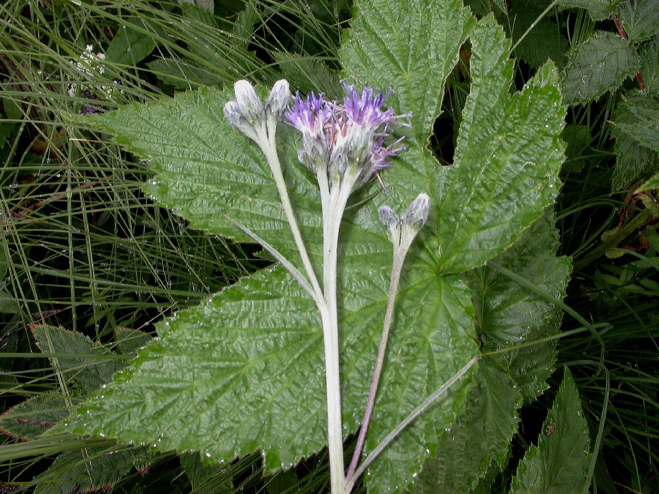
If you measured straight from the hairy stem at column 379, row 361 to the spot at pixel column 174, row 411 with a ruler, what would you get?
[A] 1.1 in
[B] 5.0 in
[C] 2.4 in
C
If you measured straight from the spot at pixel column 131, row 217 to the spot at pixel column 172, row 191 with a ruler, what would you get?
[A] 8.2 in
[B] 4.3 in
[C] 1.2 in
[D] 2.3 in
B
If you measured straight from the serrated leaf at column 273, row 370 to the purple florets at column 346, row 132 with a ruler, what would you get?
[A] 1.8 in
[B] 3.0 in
B
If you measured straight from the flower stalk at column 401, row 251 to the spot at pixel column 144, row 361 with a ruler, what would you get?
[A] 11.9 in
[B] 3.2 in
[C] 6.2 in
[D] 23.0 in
B
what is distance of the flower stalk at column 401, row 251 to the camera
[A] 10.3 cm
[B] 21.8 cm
B
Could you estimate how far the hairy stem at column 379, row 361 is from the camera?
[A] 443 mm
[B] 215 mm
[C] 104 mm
B
